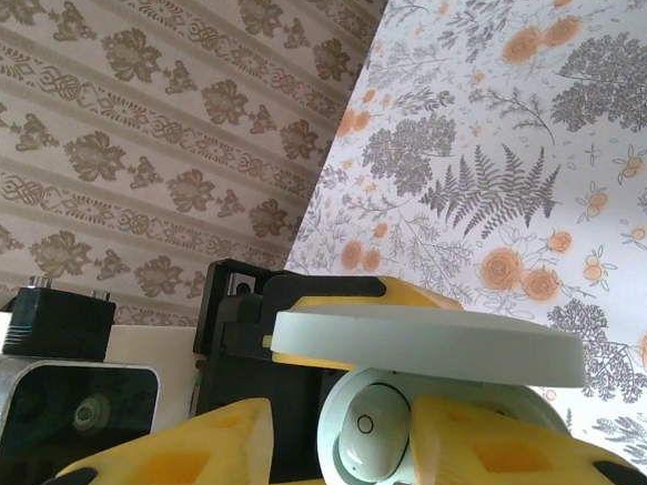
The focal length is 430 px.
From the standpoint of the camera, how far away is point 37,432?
92mm

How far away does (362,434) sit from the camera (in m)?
0.096

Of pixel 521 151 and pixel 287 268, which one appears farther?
pixel 287 268

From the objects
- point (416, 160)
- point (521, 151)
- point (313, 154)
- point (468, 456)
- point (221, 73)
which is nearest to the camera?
point (468, 456)

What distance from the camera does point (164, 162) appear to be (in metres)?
0.634

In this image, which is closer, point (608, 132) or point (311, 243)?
point (608, 132)

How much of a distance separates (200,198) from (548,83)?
49.2 cm

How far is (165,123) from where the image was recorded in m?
0.620

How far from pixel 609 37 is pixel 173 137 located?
0.535 metres

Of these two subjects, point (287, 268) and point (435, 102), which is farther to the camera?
point (287, 268)

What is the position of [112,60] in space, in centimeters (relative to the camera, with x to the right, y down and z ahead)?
(-27.2, -23.5, 56.8)

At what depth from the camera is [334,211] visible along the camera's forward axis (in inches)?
24.76

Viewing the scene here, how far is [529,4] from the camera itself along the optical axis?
453 millimetres

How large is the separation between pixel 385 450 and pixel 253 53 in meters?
0.664

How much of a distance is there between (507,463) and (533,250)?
345mm

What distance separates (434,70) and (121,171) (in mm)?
440

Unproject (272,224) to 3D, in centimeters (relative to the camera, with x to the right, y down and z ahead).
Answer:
(-8.7, -3.0, 74.9)

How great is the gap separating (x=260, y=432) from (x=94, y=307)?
0.061 meters

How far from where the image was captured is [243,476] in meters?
0.069

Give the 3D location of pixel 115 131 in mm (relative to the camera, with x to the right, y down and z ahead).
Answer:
(-279, -149, 591)

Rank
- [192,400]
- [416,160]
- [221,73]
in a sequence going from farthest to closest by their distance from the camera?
1. [221,73]
2. [416,160]
3. [192,400]

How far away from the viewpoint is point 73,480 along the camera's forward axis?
0.061 metres

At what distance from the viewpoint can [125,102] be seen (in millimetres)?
588
